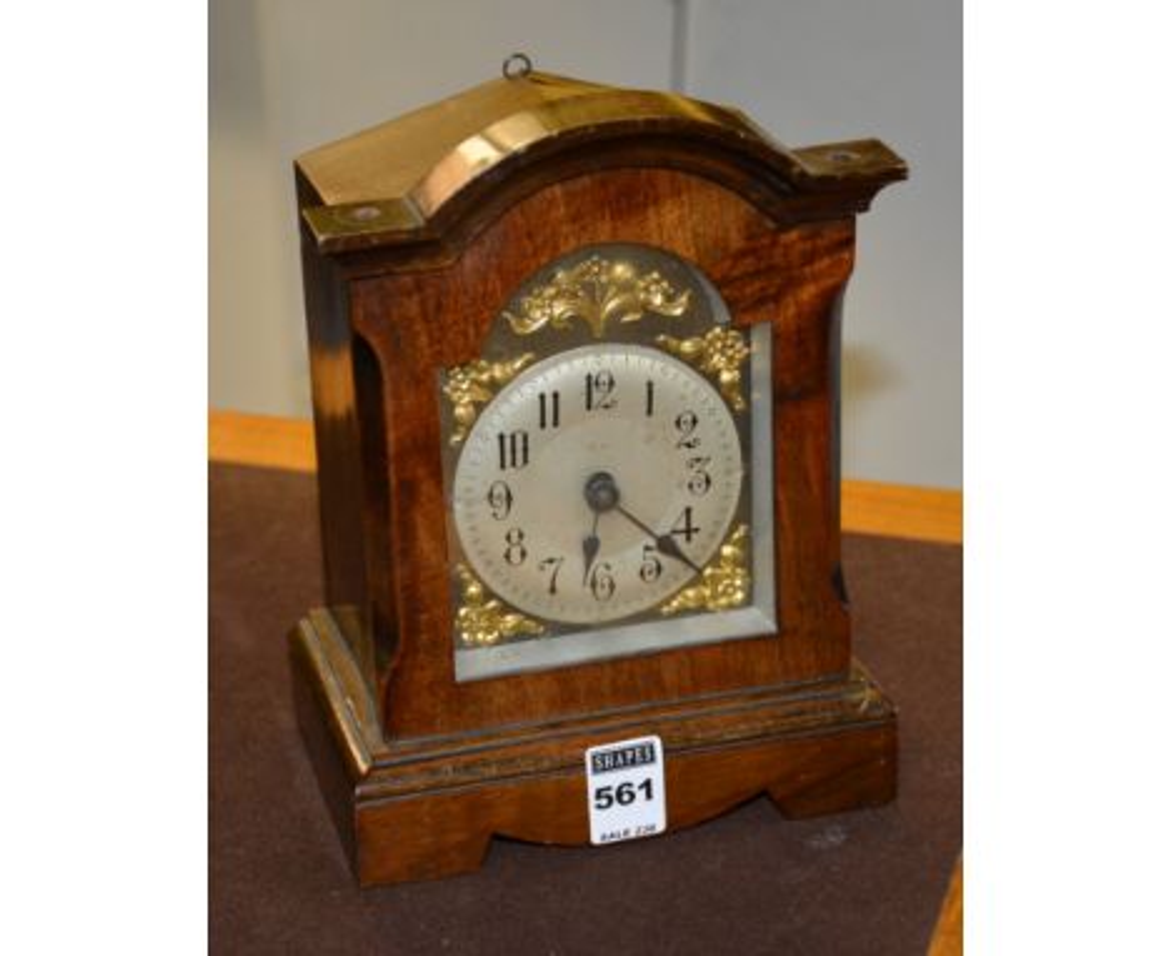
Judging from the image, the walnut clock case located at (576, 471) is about 0.28 metres long.
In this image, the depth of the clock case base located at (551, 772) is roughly 1.31 metres.
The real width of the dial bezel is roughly 0.13 metres.
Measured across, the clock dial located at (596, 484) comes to 0.11 metres.
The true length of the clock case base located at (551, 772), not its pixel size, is 0.22 metres.
